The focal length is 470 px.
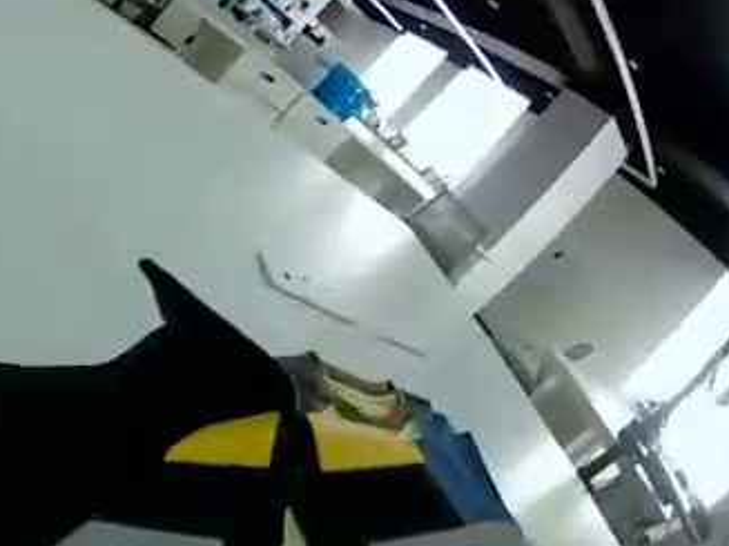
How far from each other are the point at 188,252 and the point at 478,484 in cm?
36.5

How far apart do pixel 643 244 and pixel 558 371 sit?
3.21 metres

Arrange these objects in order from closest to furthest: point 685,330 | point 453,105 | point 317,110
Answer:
1. point 317,110
2. point 685,330
3. point 453,105

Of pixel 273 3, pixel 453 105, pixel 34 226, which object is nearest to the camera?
pixel 34 226

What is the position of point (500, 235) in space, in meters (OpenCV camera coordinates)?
(1.337, -0.343, 4.470)

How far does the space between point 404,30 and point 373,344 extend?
6.55m

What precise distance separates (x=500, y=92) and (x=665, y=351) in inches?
152.05

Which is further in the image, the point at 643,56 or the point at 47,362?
the point at 643,56

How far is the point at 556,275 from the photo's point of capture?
16.982 ft

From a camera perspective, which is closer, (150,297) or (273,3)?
(150,297)

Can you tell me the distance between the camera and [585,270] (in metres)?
5.00

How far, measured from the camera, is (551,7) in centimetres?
347.3

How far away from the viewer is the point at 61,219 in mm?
259

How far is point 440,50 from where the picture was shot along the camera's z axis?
239.22 inches

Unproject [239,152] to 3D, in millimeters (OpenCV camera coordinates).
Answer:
(-181, -175, 654)

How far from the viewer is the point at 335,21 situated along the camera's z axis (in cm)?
519.8

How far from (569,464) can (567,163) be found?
4040 millimetres

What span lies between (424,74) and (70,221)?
21.584ft

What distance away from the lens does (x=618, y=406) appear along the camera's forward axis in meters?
4.31

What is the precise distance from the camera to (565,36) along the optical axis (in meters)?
3.73

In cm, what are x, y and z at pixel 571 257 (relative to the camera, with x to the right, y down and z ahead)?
(243.6, -12.4, 513.5)

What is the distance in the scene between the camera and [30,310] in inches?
7.68

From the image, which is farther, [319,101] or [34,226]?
[319,101]
